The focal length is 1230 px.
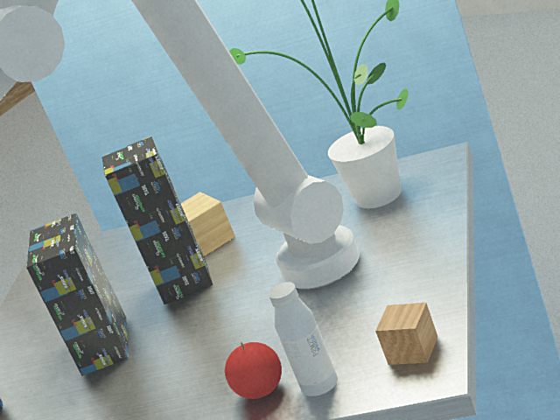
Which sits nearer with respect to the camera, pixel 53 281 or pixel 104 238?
pixel 53 281

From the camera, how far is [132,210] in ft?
5.201

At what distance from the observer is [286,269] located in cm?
155.4

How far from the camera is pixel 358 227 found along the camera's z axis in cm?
165.3

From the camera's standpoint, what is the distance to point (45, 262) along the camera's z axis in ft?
4.878

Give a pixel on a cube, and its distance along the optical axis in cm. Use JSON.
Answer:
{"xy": [207, 222], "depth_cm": 171.9}

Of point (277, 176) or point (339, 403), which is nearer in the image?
point (339, 403)

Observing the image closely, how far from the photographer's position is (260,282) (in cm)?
161.4

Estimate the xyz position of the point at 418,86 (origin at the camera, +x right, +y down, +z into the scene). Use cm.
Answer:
(22.8, -20.4, 202.3)

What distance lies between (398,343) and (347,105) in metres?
0.425

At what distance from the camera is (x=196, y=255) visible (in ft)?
5.340

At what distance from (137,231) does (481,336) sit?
88.3 centimetres

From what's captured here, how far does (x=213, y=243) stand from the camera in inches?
68.19

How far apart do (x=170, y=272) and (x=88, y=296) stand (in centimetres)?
14.9

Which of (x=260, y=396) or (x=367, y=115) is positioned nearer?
(x=260, y=396)

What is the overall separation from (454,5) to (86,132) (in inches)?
26.55

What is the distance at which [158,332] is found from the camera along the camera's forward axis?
1.589 meters

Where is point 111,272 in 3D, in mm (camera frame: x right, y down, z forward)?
(-245, 91, 1787)
